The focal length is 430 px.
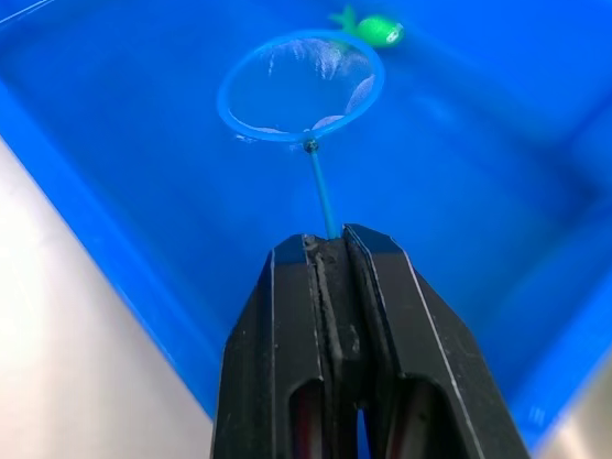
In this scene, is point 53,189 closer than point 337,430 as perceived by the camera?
No

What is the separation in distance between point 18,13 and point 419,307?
0.860 feet

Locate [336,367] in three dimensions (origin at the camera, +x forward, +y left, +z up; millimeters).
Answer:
(61, -4, -19)

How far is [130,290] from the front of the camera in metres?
0.110

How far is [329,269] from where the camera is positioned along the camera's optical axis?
7.5cm

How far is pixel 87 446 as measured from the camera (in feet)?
0.509

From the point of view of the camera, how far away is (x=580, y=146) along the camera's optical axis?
0.610 feet

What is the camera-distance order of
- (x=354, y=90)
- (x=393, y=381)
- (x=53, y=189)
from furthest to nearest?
(x=354, y=90), (x=53, y=189), (x=393, y=381)

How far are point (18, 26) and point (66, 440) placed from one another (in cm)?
20.5

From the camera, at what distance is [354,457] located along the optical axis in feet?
0.213

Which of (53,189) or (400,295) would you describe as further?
(53,189)

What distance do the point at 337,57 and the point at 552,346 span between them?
0.133 m

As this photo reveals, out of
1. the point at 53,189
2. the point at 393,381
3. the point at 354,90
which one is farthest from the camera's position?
the point at 354,90

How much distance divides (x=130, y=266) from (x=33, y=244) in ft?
0.357

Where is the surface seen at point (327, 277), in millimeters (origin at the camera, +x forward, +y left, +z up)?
(73, -4, -8)

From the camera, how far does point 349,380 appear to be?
62 millimetres

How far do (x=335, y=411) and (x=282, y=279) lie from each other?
2.1 centimetres

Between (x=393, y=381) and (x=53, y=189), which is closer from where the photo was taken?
(x=393, y=381)

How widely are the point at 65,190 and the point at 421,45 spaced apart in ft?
0.573

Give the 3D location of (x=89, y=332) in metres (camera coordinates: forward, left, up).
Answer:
(0.172, 0.089, -0.042)

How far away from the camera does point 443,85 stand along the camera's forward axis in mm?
210

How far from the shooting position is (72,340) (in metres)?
0.171

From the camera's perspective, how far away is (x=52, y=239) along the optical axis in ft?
0.623
